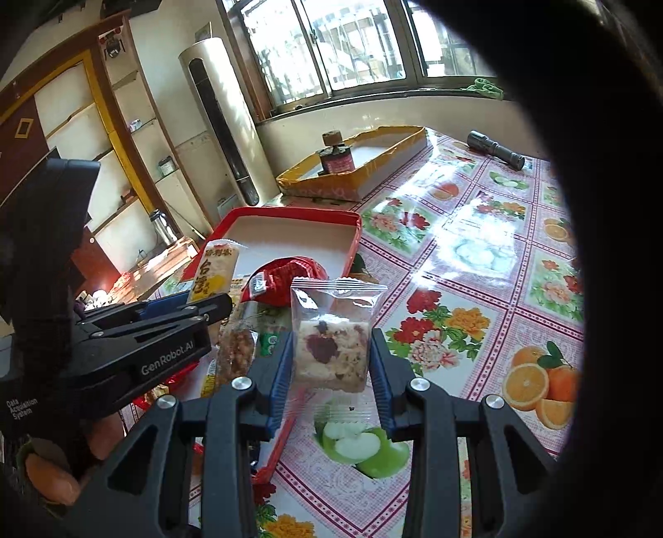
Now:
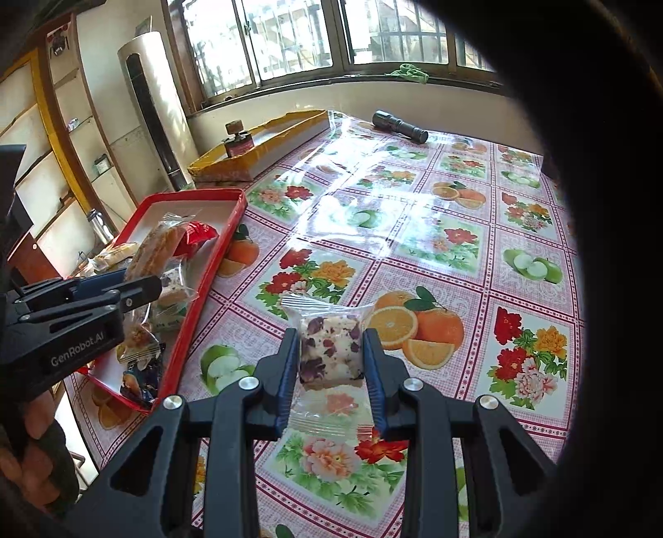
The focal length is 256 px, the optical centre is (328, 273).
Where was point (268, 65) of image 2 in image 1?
[338, 75]
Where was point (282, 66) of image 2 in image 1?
[353, 77]
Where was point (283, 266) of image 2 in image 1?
[411, 310]
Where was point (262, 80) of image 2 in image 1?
[333, 90]
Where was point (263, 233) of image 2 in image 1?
[382, 266]
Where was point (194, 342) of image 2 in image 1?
[306, 395]
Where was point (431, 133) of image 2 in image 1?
[526, 158]
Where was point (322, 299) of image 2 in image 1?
[459, 353]
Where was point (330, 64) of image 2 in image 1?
[403, 76]
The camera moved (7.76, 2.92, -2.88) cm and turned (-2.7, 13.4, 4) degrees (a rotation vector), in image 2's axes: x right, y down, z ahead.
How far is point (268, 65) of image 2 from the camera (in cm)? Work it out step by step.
In image 1: (338, 75)
Lens distortion: too large to triangulate
Estimated depth ≈ 123.9 cm
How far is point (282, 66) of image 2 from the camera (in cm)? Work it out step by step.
In image 1: (353, 77)
Lens distortion: too large to triangulate
Estimated depth ≈ 122.4 cm
